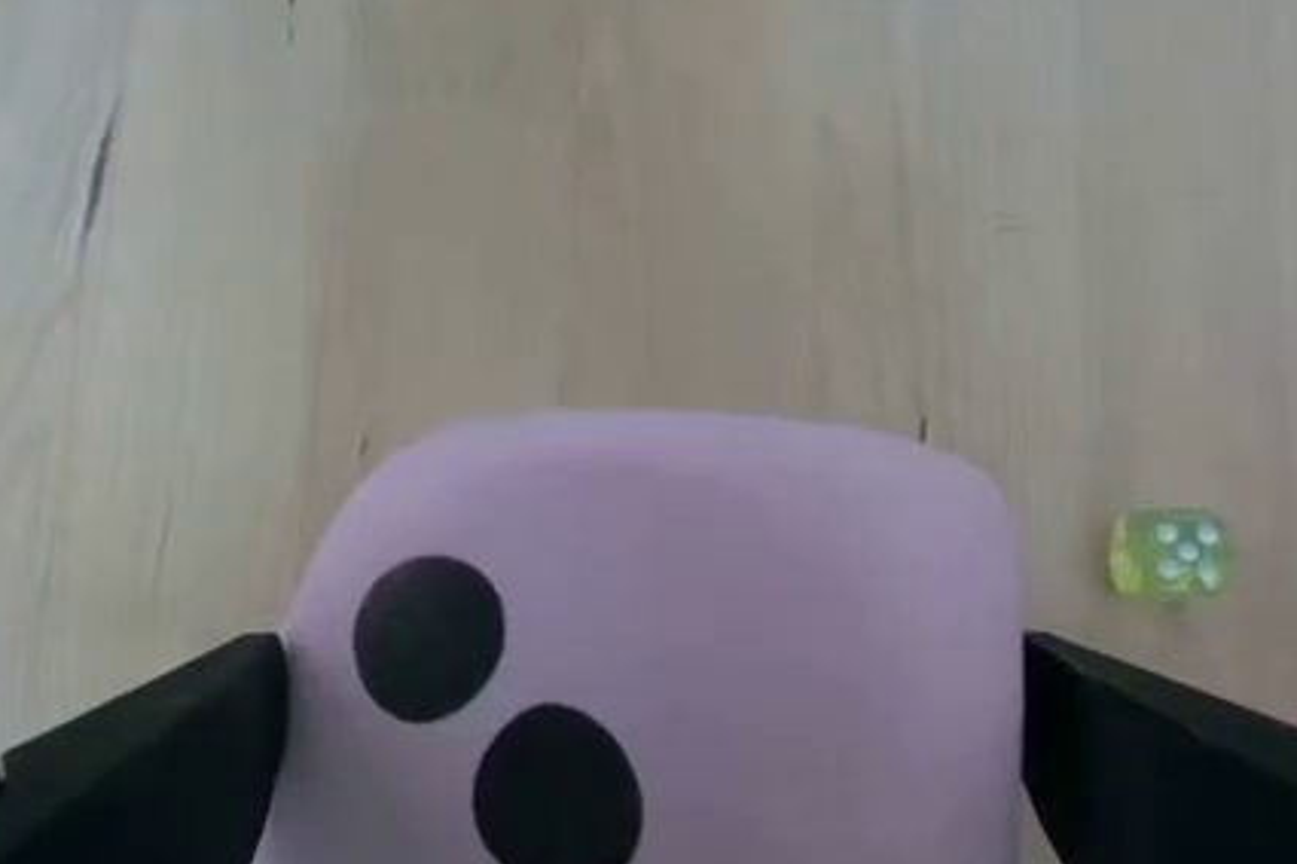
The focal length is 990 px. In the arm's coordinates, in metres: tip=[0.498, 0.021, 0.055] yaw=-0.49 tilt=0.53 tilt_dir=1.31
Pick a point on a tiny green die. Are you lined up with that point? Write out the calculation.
Tiny green die: pixel (1167, 541)
Spot straight below the gripper: (659, 677)
Error right in the picture ≈ 0.081 m
Error up in the picture ≈ 0.022 m
Picture right, in the arm's axes = (cos(yaw), sin(yaw)) = (cos(-0.49), sin(-0.49)) = (0.882, -0.471)
Picture up, in the arm's axes = (-sin(yaw), cos(yaw)) = (0.471, 0.882)
Move = error right × picture right + error up × picture up = 0.081 × (0.882, -0.471) + 0.022 × (0.471, 0.882) = (0.082, -0.019) m
Goal = tip + move = (0.498, 0.021) + (0.082, -0.019) = (0.580, 0.002) m
Distance to move = √(0.082² + (-0.019)²) = 0.084 m
Lined up (within 0.02 m)? 0.084 ≥ 0.02, so no
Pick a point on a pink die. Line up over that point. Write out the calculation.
Pink die: pixel (639, 847)
Spot straight below the gripper: (659, 677)
Error right in the picture ≈ -0.001 m
Error up in the picture ≈ -0.017 m
Picture right, in the arm's axes = (cos(yaw), sin(yaw)) = (cos(-0.49), sin(-0.49)) = (0.882, -0.471)
Picture up, in the arm's axes = (-sin(yaw), cos(yaw)) = (0.471, 0.882)
Move = error right × picture right + error up × picture up = -0.001 × (0.882, -0.471) + (-0.017) × (0.471, 0.882) = (-0.009, -0.015) m
Goal = tip + move = (0.498, 0.021) + (-0.009, -0.015) = (0.489, 0.006) m
Distance to move = √((-0.009)² + (-0.015)²) = 0.017 m
Lined up before moving (within 0.02 m)? 0.017 < 0.02, so yes
